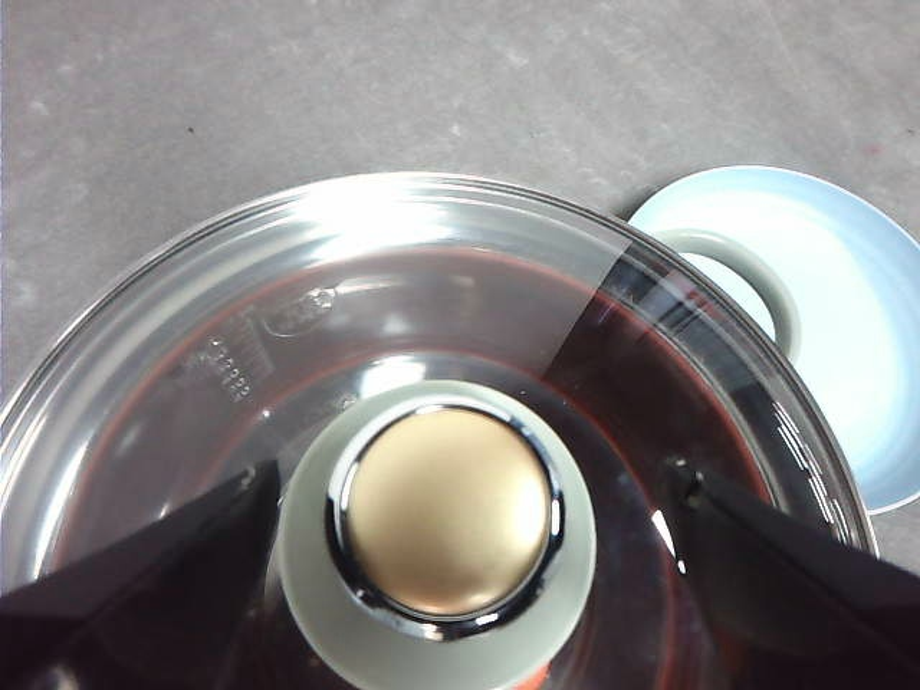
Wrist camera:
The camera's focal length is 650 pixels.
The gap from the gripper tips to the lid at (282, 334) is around twelve centimetres.
